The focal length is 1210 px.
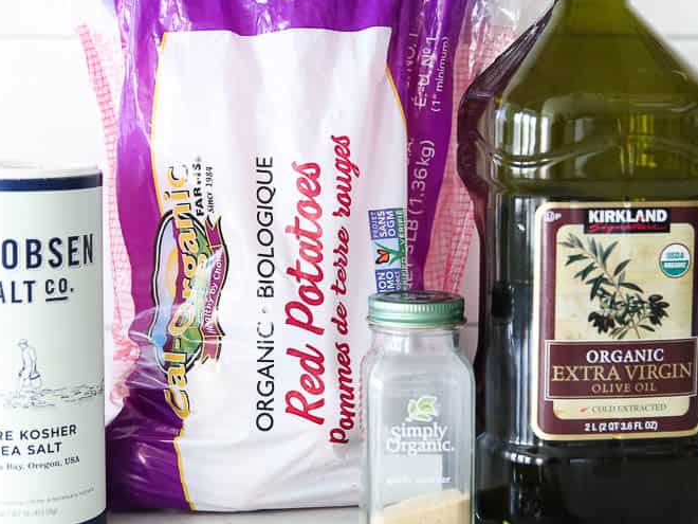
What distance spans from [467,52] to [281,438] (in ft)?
0.98

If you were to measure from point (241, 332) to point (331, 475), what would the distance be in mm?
116

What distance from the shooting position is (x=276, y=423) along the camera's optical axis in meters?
0.80

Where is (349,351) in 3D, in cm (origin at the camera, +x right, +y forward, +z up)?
(0, 81, -6)

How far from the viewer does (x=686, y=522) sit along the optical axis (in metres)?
0.75

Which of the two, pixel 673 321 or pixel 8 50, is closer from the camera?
pixel 673 321

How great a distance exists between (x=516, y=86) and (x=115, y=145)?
0.28 m

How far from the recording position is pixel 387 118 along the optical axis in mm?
815

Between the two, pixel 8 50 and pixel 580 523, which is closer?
pixel 580 523

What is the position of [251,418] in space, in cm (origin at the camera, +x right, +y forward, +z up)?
(-7, 80, -10)

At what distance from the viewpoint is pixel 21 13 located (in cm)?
88

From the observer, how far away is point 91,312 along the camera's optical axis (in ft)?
2.37

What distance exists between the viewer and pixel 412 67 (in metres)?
0.83

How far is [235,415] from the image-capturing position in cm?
80

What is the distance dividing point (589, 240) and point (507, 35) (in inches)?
8.4

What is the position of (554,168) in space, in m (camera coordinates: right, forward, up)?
(0.12, 0.72, 0.06)

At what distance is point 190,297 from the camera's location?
81 centimetres

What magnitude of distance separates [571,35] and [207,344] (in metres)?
0.30

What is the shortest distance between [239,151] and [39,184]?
0.16 meters

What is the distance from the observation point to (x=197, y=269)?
804mm
